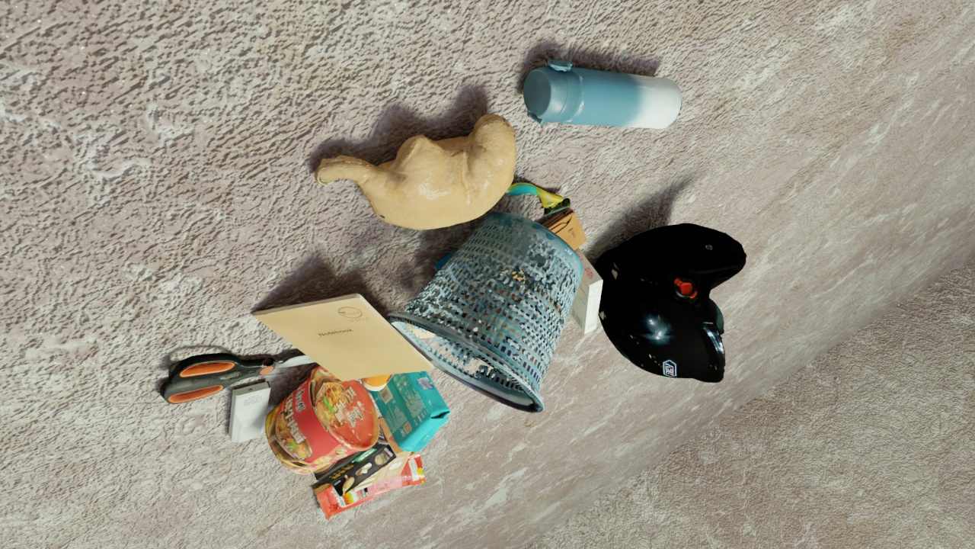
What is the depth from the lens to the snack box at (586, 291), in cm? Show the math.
Edges: (590, 262), (584, 334)
True size parallel to the image plane: about 11.8 cm
Size in the image = sqrt((590 - 584)^2 + (334 - 262)^2) = 72 px
Focal length: about 700 px
Distance = focal length * true size / size in the image = 700 * 11.8 / 72 = 114.7 cm
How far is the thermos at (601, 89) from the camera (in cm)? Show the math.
Edges: (522, 91), (681, 96)
True size parallel to the image plane: about 18.6 cm
Size in the image = sqrt((681 - 522)^2 + (96 - 91)^2) = 159 px
Distance = focal length * true size / size in the image = 700 * 18.6 / 159 = 81.9 cm
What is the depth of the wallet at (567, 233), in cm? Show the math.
Edges: (544, 215), (592, 282)
True size parallel to the image plane: about 12.3 cm
Size in the image = sqrt((592 - 544)^2 + (282 - 215)^2) = 82 px
Distance = focal length * true size / size in the image = 700 * 12.3 / 82 = 105.0 cm
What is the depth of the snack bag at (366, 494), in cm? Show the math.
Edges: (319, 504), (422, 464)
True size parallel to the image plane: about 21.5 cm
Size in the image = sqrt((422 - 319)^2 + (504 - 464)^2) = 110 px
Distance = focal length * true size / size in the image = 700 * 21.5 / 110 = 136.8 cm
